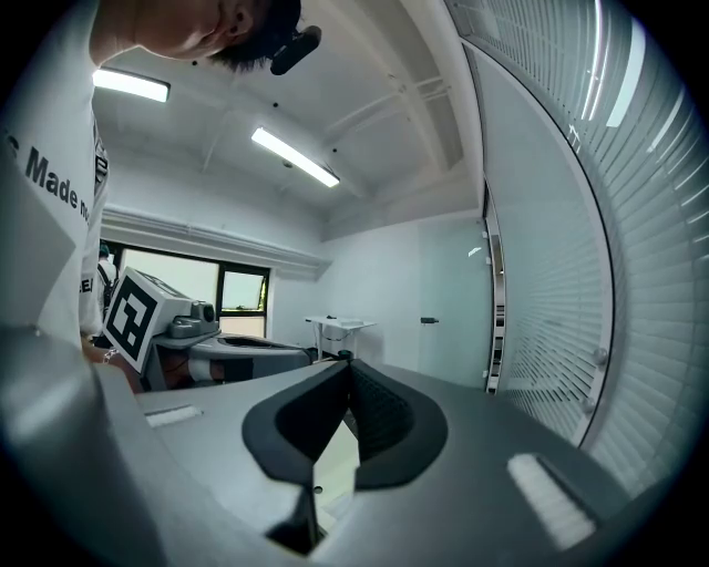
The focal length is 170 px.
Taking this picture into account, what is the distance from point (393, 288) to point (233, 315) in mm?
2825

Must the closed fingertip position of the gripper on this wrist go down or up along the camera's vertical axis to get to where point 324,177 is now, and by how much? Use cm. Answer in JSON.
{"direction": "up", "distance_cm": 137.1}

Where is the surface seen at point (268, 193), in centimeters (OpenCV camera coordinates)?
(-154.9, -159.7, 274.8)

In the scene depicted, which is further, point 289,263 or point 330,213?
point 330,213

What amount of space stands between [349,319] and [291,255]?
1579 mm

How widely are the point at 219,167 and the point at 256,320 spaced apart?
2815mm

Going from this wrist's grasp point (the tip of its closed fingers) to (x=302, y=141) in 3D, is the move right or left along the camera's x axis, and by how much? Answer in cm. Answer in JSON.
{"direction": "left", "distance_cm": 66.5}

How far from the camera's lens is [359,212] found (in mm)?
3261

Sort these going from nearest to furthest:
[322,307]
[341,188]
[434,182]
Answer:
[434,182] < [341,188] < [322,307]

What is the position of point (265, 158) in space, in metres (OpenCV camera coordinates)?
(-1.355, -1.882, 2.132)

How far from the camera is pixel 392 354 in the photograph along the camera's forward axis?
244.0 cm

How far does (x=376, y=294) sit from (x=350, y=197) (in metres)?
2.099

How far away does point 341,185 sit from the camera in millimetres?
2957

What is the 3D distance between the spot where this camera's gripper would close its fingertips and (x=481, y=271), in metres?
2.296

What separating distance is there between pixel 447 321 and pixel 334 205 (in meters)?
3.216

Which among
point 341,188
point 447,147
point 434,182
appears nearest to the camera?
point 447,147

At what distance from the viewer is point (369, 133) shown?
189.4 centimetres

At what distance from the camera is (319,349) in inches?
118.51

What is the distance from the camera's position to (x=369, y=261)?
114.83 inches

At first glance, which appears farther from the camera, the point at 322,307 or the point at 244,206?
the point at 322,307

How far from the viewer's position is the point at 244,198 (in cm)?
241.4

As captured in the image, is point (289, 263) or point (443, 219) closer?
point (443, 219)

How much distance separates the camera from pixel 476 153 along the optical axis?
1.060m

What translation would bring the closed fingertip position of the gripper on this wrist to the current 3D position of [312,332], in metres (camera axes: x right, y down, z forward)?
(-0.869, 1.157, 3.519)

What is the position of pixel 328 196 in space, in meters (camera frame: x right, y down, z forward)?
(-0.489, -1.719, 3.281)

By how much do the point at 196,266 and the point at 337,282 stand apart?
255.0 cm

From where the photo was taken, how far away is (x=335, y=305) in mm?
3307
